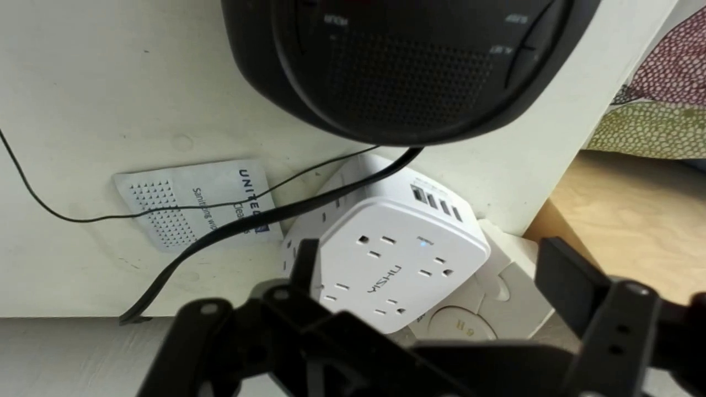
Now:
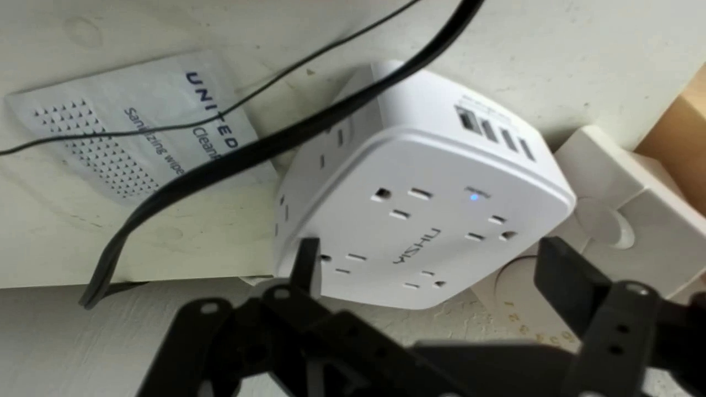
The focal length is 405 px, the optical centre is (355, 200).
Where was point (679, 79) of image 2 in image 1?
[541, 194]
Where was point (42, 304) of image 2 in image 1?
[52, 335]
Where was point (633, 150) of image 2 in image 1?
[521, 235]
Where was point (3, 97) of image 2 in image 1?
[111, 175]
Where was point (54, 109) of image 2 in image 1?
[145, 185]
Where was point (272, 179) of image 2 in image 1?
[278, 239]
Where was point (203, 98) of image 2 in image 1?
[246, 185]
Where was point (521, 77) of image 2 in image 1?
[447, 186]
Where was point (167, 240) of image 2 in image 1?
[186, 281]
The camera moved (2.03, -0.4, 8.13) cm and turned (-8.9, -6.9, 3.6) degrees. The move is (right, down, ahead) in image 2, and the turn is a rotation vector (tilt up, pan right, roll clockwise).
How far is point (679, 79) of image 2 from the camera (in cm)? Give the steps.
In image 1: (541, 194)
Lens distortion: small
Corrected for the turn = (541, 194) rotated by (8.9, 6.9, -3.6) degrees = (605, 113)
Shift in x = 605 - 679 = -74 px
Pixels from centre = 605 - 355 = 250 px
Depth = (focal length · move right - pixels from centre · move ahead) / shift = (405 · 2.03 - 250 · 8.13) / (-74) = (822.15 - 2032.5) / (-74) = -1210.35 / (-74) = 16.4 cm
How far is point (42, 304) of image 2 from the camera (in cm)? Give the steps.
In image 1: (52, 335)
Lens distortion: small
Corrected for the turn = (52, 335) rotated by (8.9, 6.9, -3.6) degrees = (138, 276)
Shift in x = 138 - 42 = 96 px
Pixels from centre = 138 - 355 = -217 px
Depth = (focal length · move right - pixels from centre · move ahead) / shift = (405 · 2.03 - (-217) · 8.13) / 96 = (822.15 - (-1764.21)) / 96 = 2586.36 / 96 = 26.9 cm
